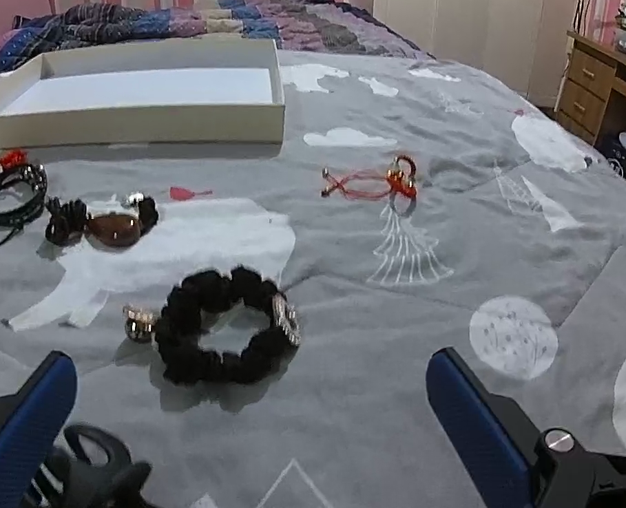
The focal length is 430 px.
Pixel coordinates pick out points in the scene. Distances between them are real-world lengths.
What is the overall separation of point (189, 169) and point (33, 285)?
145mm

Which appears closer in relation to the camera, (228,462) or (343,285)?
(228,462)

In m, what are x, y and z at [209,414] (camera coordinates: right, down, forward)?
(-0.040, 0.066, 0.159)

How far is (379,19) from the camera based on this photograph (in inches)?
87.10

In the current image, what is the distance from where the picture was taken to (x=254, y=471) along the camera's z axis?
0.468 ft

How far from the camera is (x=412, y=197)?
0.963 feet

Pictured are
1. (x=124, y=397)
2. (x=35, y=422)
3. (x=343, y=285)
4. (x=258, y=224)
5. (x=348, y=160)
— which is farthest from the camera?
(x=348, y=160)

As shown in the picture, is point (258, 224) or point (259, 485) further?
point (258, 224)

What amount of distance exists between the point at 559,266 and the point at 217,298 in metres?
0.22

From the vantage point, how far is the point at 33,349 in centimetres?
16.6

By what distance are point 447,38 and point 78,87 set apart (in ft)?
8.16

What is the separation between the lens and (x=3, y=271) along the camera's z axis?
19.9 cm

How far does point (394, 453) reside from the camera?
0.15 meters

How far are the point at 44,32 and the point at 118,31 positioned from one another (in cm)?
37.6

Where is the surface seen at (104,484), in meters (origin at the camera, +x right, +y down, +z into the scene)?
(-0.059, 0.070, 0.102)

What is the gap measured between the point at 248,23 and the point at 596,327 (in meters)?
1.88

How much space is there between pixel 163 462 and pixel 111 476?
1.48 inches

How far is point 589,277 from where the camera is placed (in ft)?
0.81

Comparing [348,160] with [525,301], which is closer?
[525,301]

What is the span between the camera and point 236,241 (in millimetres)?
242

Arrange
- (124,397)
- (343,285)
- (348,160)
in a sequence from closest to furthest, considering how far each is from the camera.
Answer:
(124,397), (343,285), (348,160)

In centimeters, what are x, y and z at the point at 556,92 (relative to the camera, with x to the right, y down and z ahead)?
(184.7, -113.1, 260.9)

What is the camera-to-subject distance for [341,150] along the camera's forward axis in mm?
340
